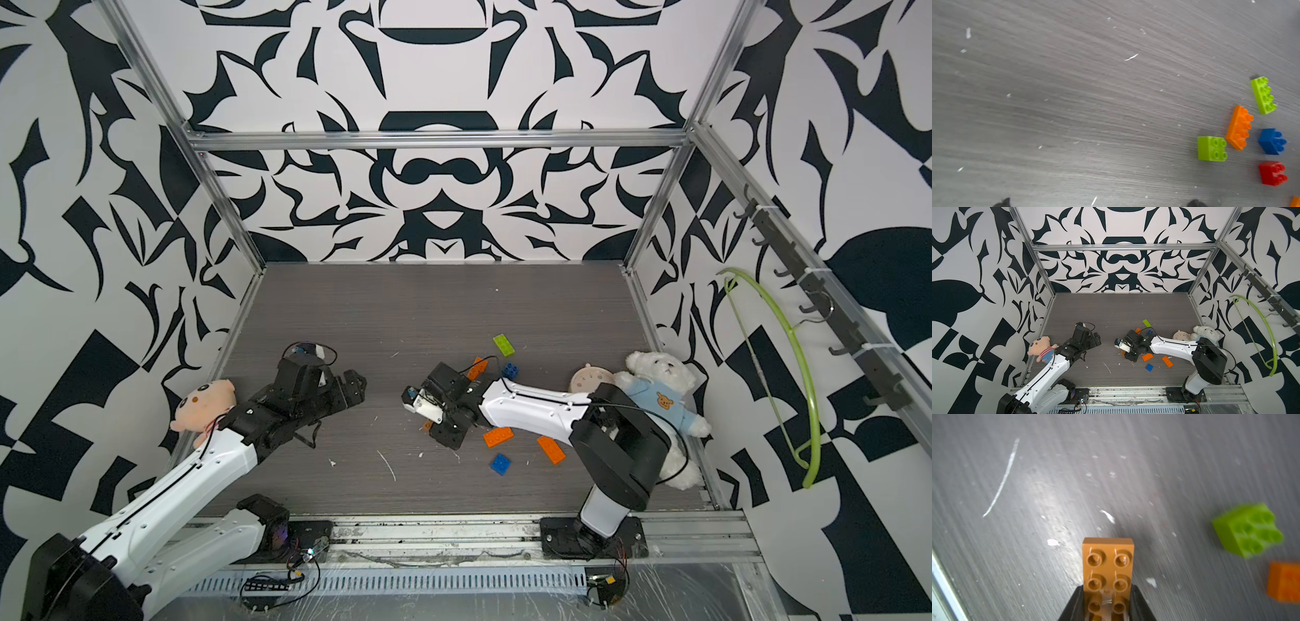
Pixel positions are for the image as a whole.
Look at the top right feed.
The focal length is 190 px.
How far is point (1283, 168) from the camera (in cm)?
31.8
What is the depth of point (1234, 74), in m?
0.346
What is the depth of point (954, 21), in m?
0.185
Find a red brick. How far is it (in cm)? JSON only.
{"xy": [1273, 173], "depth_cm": 31.3}
